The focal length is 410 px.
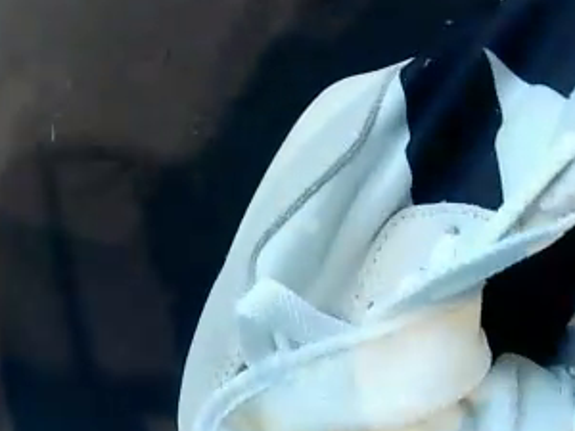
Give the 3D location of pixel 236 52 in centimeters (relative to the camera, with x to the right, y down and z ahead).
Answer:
(-1.6, -5.6, 12.9)

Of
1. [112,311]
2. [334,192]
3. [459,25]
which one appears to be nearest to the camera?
[334,192]

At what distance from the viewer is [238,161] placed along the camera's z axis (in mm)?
133

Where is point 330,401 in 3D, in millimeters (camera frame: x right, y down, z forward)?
(10, 43, 87)

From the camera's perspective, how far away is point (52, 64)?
133mm

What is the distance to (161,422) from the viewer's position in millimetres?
147

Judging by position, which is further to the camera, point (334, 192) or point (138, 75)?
point (138, 75)

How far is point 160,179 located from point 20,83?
7.9 centimetres

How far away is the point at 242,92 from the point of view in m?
0.130

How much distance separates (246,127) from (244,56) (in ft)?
0.082

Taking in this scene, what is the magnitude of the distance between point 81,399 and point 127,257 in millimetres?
73

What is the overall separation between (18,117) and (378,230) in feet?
0.470

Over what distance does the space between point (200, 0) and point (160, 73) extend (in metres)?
0.030

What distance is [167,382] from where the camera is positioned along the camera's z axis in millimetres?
145

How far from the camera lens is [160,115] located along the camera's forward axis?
13.3 cm

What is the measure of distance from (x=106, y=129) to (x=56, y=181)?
0.095ft

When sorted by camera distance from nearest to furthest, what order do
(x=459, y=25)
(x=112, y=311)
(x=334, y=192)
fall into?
(x=334, y=192) < (x=459, y=25) < (x=112, y=311)

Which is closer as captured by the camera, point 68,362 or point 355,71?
point 355,71

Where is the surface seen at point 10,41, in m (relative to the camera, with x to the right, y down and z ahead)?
(-0.114, -0.082, 0.132)

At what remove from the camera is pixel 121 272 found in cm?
14.1

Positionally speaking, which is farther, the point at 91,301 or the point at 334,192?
the point at 91,301

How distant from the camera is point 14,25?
0.131 meters

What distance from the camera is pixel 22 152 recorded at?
0.138 metres
